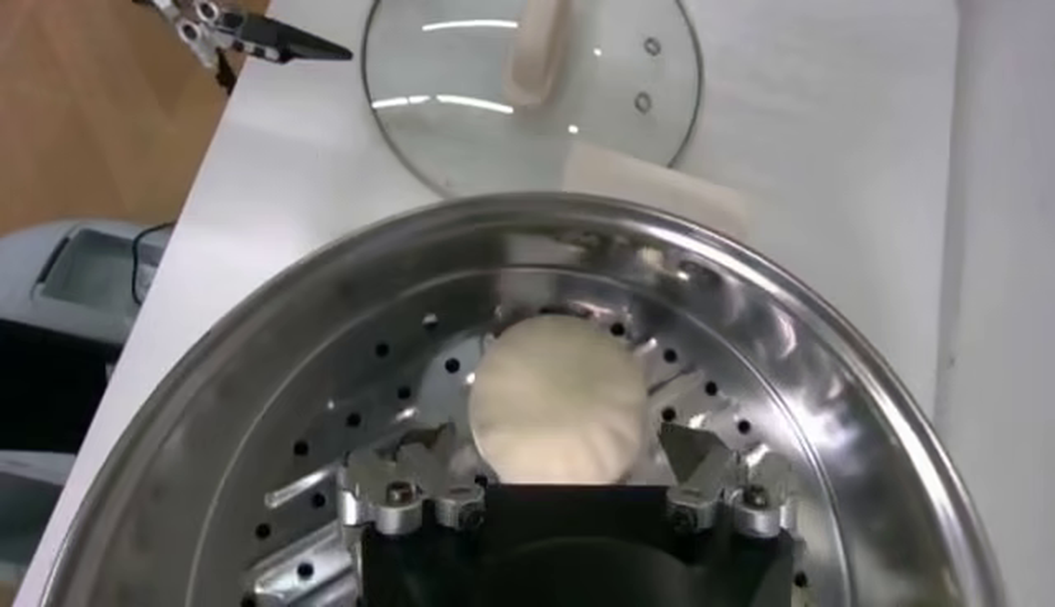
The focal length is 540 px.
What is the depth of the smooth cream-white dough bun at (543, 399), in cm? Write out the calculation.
True size ≈ 7.6 cm
Edge pixels: (468, 399), (648, 399)
Apparent size = 648 - 468 = 180 px
Depth = focal length × true size / apparent size = 540 × 7.6 / 180 = 22.8 cm
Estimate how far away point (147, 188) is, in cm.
117.4
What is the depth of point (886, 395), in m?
0.187
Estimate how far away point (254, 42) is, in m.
0.350
